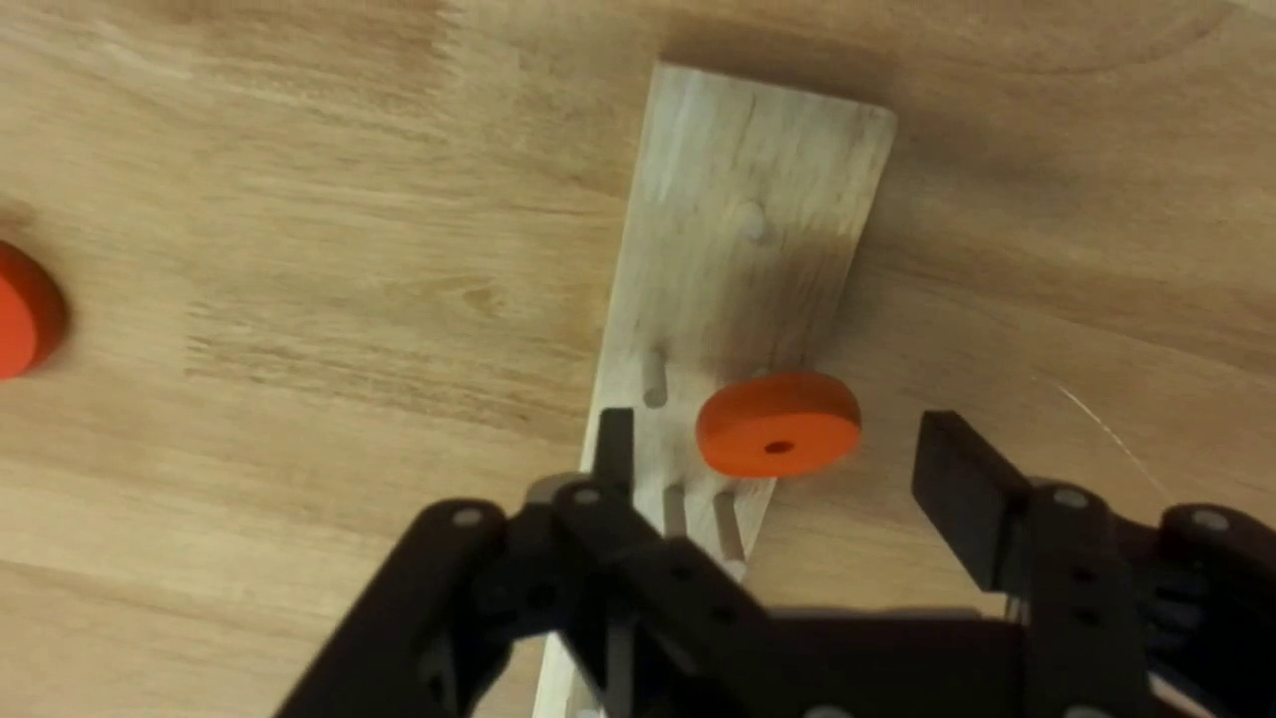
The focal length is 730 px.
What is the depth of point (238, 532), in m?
0.216
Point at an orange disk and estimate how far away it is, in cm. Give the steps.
Location: (778, 425)
Opposite edges: (696, 439), (859, 412)
Size in the image = √((859 − 696)² + (439 − 412)²) = 165 px
Physical size ≈ 3.6 cm
Distance from the camera = focal length × physical size ÷ size in the image = 730 × 3.6 ÷ 165 = 15.9 cm
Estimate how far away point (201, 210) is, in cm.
17.2
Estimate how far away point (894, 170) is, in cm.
17.3
